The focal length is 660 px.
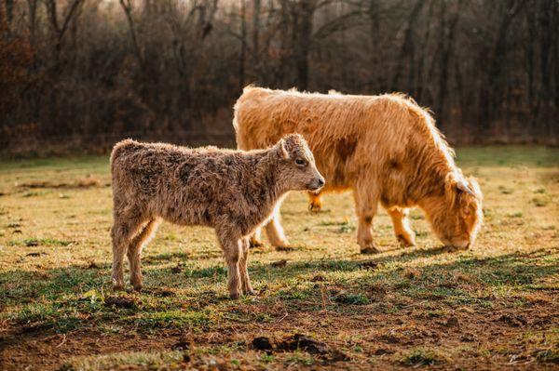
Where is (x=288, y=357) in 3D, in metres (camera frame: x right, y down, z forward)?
(0.07, 1.45, 5.56)

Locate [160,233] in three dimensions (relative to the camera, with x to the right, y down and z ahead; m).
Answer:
(-2.29, 0.94, 12.73)

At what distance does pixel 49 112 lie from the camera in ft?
109

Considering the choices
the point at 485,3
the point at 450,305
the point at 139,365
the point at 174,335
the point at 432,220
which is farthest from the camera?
the point at 485,3

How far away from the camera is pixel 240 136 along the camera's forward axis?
39.1 ft

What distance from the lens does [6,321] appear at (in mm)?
6469

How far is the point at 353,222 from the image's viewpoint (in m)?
14.5

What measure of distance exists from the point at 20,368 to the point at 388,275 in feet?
16.2

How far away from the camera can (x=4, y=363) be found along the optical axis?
5.51 metres

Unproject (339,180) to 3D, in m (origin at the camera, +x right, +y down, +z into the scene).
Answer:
(1.04, -0.08, 11.38)

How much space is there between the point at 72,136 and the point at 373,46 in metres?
18.6

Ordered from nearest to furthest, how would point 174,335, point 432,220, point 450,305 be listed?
point 174,335 → point 450,305 → point 432,220

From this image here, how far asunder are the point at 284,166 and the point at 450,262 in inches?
138

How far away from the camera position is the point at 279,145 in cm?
774

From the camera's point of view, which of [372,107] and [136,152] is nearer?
[136,152]

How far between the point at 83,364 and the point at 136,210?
2.55 m

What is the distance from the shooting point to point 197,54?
39375mm

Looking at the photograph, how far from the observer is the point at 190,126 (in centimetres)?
3797

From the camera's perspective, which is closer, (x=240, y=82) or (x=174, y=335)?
(x=174, y=335)

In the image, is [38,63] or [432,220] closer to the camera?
[432,220]

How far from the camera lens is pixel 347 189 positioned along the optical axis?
1145cm

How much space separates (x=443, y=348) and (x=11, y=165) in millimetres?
24488

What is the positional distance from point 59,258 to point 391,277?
510 centimetres
